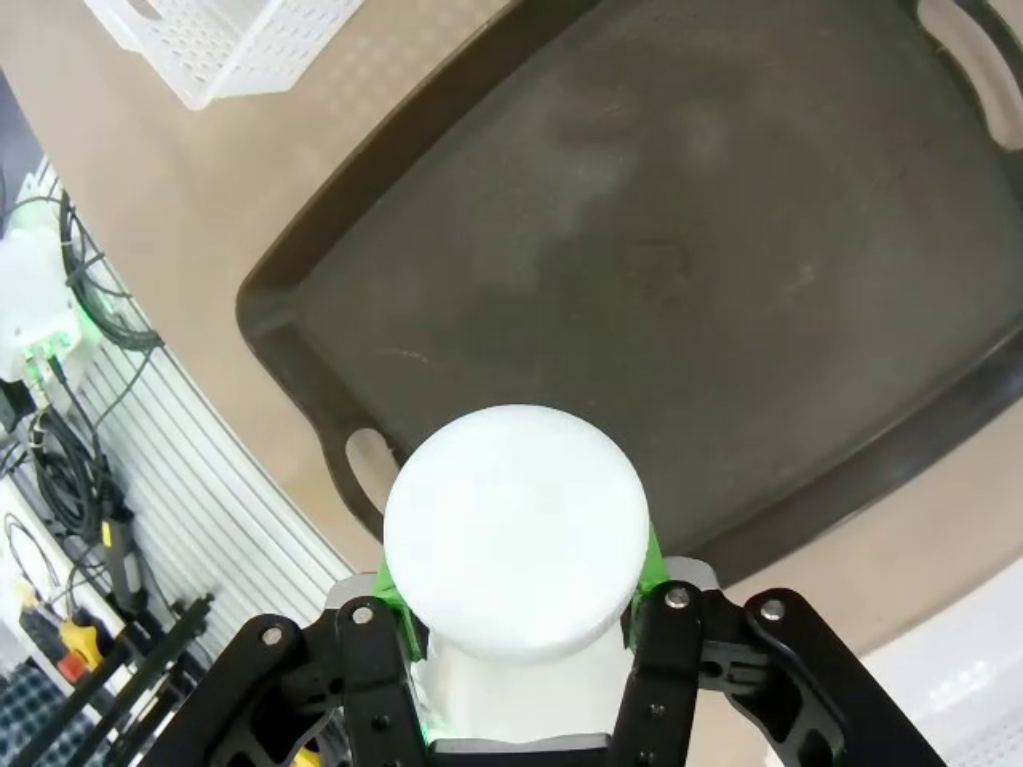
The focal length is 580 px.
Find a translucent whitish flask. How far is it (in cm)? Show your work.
Location: (517, 520)
Opposite edges: (392, 574), (640, 574)
Apparent span = 640 − 392 = 248 px
Real span ≈ 4.6 cm
Depth = focal length × real span / apparent span = 580 × 4.6 / 248 = 10.8 cm
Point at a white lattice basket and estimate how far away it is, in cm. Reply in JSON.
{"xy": [214, 48], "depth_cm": 23.7}
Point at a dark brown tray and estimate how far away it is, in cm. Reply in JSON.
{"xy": [712, 227], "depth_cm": 24.5}
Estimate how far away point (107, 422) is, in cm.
60.2
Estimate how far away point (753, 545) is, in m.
0.28
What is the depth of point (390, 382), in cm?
31.6
